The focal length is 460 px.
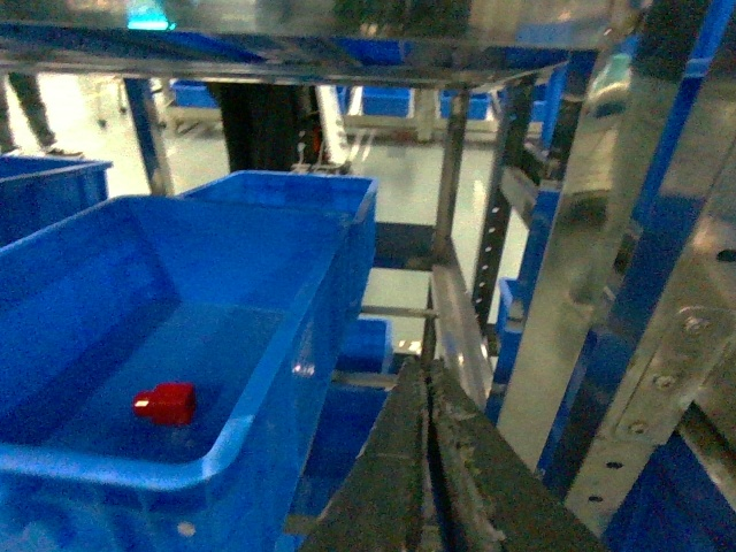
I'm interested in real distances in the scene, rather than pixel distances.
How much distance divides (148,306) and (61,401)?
0.20 m

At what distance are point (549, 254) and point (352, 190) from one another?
32.10 inches

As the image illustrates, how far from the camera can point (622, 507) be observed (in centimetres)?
46.0

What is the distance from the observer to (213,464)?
0.24 meters

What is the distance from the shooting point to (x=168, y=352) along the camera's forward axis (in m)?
0.59

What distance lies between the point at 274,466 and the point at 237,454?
4.00 inches

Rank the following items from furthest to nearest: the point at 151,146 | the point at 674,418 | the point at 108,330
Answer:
the point at 151,146 → the point at 108,330 → the point at 674,418

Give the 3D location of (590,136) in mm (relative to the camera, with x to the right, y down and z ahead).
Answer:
(96, -67, 206)

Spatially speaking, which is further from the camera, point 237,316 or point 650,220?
point 237,316

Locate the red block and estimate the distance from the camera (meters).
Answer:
[165, 405], 0.469 meters

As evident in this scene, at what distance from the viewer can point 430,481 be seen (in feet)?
0.25

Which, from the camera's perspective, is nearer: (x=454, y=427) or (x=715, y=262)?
(x=454, y=427)

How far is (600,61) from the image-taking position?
0.620 feet

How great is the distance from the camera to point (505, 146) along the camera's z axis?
2.910 feet

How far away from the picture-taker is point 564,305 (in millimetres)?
258

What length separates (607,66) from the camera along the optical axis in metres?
0.19

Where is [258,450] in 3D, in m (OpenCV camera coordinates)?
(-0.074, 0.104, 0.291)

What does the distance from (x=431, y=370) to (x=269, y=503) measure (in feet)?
0.98

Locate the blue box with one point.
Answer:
[171, 266]
